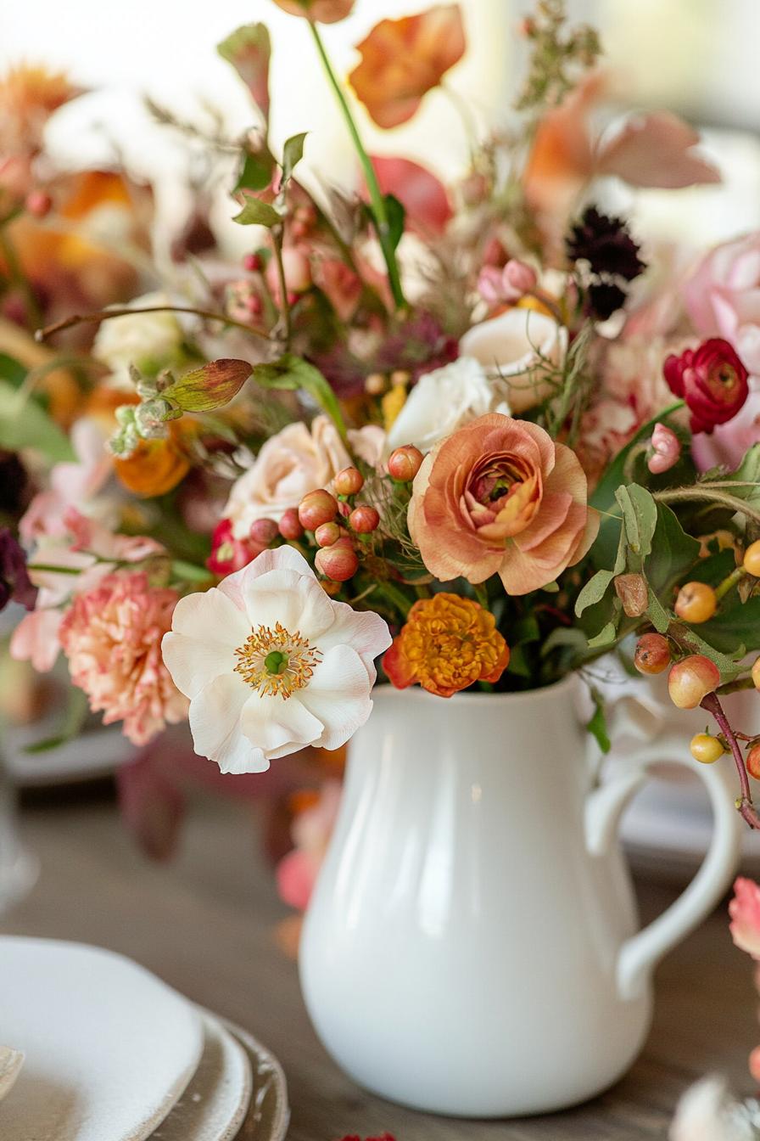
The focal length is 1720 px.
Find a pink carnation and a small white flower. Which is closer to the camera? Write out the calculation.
Pink carnation: at (123, 654), depth ≈ 69.6 cm
Small white flower: at (271, 663), depth ≈ 61.9 cm
Comparison: 61.9 < 69.6
Closer: small white flower
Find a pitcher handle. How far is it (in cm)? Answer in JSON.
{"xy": [706, 874], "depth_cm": 73.9}
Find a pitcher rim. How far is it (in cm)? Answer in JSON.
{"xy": [478, 696], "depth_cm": 72.3}
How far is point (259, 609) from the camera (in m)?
0.622
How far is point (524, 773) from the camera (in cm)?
73.8
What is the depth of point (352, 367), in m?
0.743
